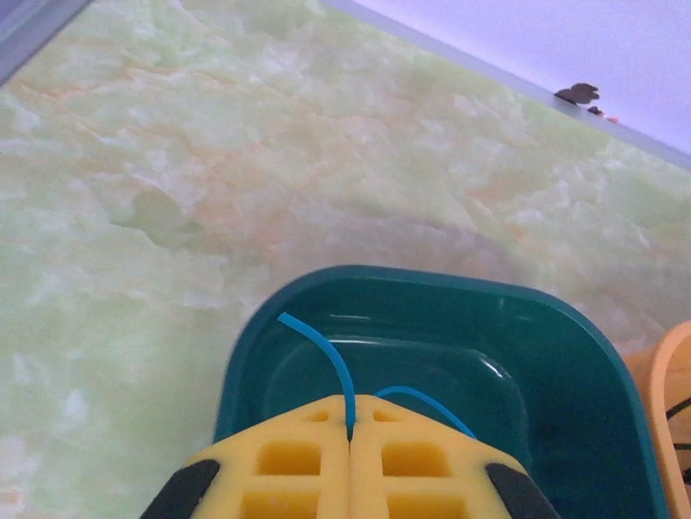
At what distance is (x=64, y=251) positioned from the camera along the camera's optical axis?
20.9 cm

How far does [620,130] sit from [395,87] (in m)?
0.203

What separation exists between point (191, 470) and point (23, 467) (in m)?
0.165

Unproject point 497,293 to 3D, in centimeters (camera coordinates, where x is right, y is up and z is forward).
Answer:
(6.3, -1.4, 17.5)

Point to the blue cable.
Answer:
(327, 347)

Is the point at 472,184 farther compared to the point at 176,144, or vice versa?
the point at 472,184

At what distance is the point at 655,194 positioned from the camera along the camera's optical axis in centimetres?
31.4

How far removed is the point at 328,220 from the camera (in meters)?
0.248

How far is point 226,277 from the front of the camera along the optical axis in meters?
0.222

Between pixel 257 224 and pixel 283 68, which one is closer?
pixel 257 224

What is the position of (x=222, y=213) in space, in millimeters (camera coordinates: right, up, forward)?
(-68, 25, 235)

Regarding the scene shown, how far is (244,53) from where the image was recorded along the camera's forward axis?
0.933 feet

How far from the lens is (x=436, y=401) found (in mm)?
209

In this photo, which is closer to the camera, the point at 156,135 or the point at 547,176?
the point at 156,135

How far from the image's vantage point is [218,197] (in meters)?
0.239

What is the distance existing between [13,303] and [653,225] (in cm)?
39.3

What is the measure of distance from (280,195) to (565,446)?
0.194 meters

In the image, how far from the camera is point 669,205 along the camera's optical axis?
1.027ft
